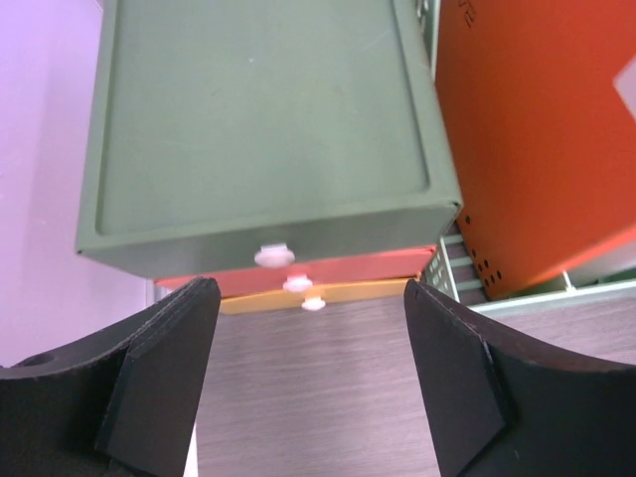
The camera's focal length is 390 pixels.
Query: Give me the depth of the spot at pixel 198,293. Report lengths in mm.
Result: Approx. 126 millimetres
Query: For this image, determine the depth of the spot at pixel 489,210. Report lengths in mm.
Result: Approx. 322 millimetres
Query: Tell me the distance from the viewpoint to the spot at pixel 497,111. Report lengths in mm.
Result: Approx. 276 millimetres
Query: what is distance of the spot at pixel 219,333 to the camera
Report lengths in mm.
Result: Approx. 390 millimetres
